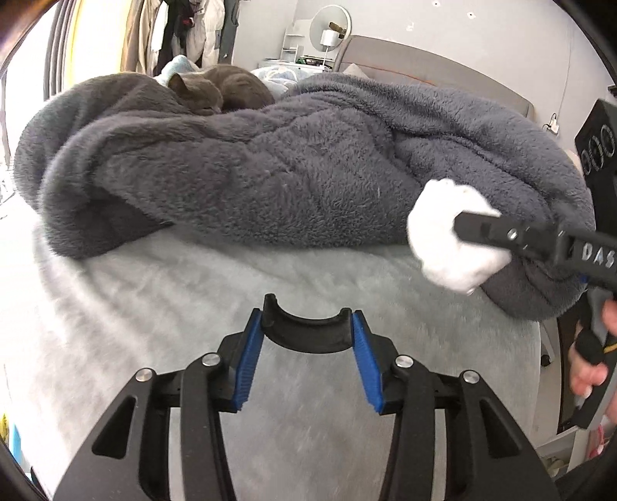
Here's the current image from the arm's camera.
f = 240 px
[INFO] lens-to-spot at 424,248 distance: 14.3cm
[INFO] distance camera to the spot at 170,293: 15.9cm
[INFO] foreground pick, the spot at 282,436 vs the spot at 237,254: the spot at 282,436
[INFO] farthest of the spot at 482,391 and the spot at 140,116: the spot at 140,116
